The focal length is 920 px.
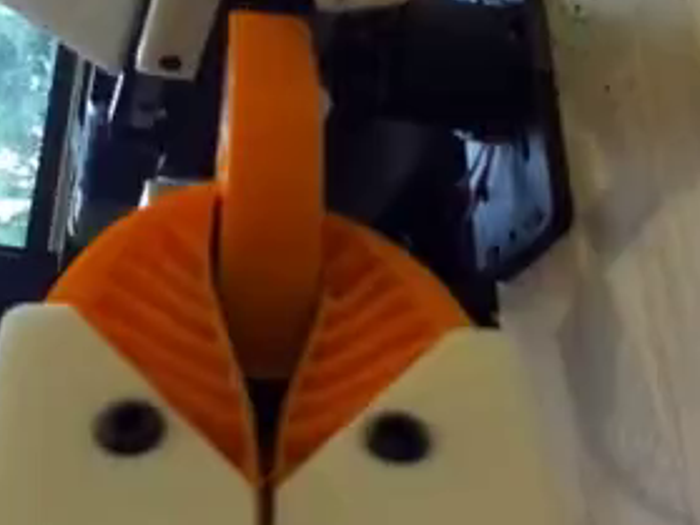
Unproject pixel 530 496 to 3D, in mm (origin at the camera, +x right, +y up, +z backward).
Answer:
(25, -33, -139)

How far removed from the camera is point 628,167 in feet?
1.194

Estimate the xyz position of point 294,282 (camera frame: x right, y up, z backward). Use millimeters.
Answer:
(-10, -4, -170)

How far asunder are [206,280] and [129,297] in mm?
14

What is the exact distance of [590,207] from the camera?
386 millimetres

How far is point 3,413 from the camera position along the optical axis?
0.457 ft

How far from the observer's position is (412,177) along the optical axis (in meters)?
0.535

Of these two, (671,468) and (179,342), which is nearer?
(179,342)

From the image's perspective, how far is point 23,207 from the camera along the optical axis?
2.743 m

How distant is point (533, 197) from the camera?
16.32 inches

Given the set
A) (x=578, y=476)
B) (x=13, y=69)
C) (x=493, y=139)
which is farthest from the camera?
(x=13, y=69)

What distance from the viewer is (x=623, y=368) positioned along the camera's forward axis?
353 mm

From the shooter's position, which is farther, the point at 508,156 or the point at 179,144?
the point at 508,156

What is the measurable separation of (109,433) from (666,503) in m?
0.235

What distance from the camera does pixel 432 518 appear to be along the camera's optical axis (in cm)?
13.4

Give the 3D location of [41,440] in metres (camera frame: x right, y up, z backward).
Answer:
(-0.047, -0.027, -0.136)

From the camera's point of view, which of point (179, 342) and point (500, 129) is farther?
point (500, 129)

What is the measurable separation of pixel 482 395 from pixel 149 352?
55mm

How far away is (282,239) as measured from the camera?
169 millimetres

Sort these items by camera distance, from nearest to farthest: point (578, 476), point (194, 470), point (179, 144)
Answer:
point (194, 470) < point (179, 144) < point (578, 476)

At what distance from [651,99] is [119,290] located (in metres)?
0.255

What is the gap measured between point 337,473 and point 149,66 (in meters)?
0.184

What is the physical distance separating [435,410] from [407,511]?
2.0 centimetres
